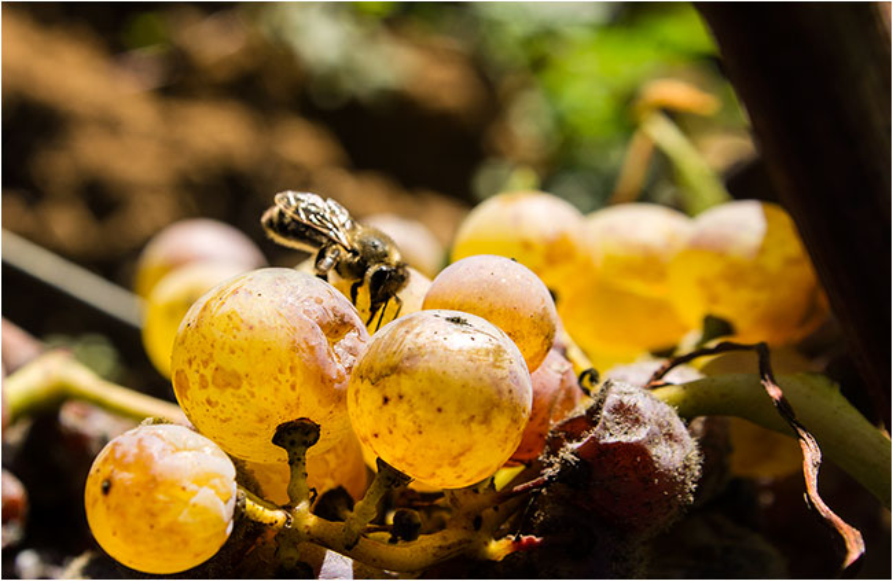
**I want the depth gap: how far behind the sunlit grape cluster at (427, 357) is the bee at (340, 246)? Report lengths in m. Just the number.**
0.030

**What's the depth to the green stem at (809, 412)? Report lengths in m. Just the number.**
0.126

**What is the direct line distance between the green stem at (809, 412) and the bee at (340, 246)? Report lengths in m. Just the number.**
0.045

